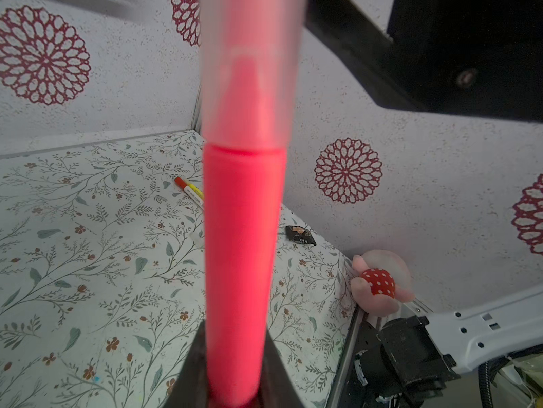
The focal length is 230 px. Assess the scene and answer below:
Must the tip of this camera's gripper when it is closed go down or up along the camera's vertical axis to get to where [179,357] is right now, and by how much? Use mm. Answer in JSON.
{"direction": "down", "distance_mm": 157}

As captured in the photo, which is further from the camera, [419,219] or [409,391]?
[419,219]

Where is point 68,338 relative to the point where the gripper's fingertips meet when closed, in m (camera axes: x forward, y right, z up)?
(0.168, -0.249, -0.115)

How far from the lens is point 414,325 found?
372 millimetres

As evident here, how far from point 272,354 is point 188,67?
79.9cm

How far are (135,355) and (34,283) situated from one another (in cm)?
17.6

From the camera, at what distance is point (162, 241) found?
1.396 feet

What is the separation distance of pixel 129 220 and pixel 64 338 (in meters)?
0.210

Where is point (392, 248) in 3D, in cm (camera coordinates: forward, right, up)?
(67.0, 31.3, -11.0)

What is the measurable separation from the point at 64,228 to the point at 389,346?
0.561m

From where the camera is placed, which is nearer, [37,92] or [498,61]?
[498,61]

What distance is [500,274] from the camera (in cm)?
58.6

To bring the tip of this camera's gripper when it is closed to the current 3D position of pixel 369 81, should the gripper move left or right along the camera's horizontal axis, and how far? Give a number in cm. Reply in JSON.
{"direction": "right", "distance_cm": 4.9}

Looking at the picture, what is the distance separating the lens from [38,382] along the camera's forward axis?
8.78 inches

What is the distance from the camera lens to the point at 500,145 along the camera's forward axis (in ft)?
1.698

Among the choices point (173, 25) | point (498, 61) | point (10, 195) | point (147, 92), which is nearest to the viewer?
point (498, 61)

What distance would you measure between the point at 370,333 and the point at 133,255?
0.494 meters

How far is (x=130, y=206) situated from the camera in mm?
445

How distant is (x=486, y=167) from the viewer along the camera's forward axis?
0.537 metres

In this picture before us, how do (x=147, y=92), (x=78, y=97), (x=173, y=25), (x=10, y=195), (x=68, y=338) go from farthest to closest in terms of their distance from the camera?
(x=147, y=92) → (x=173, y=25) → (x=78, y=97) → (x=10, y=195) → (x=68, y=338)

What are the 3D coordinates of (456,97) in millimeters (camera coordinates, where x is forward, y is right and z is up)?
(92, 64, 35)

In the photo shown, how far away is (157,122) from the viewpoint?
700mm

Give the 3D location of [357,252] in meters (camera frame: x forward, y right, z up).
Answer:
(0.719, 0.244, -0.133)

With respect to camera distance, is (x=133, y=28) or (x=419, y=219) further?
(x=419, y=219)

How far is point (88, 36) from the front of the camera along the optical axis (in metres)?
0.426

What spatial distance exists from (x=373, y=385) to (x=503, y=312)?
0.209m

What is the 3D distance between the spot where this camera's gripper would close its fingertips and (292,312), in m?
0.404
